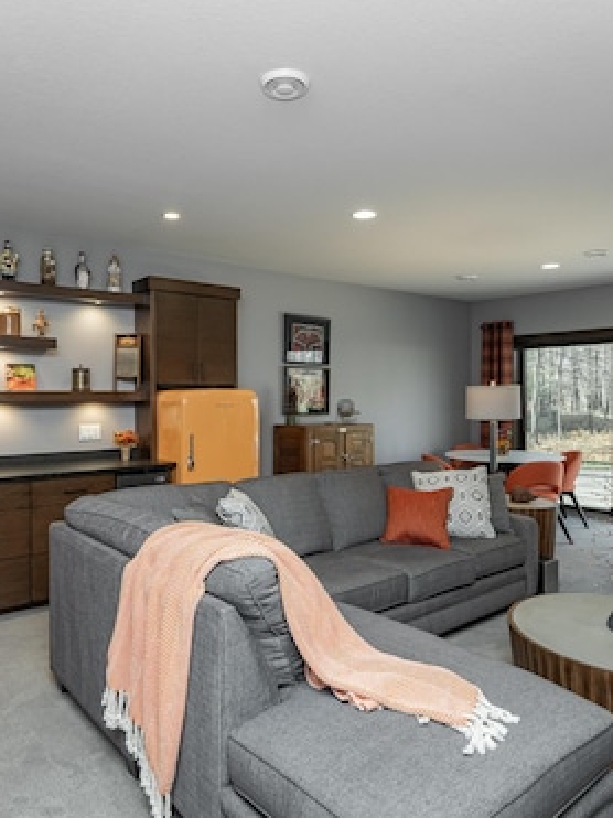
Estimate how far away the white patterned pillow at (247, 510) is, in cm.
302.9
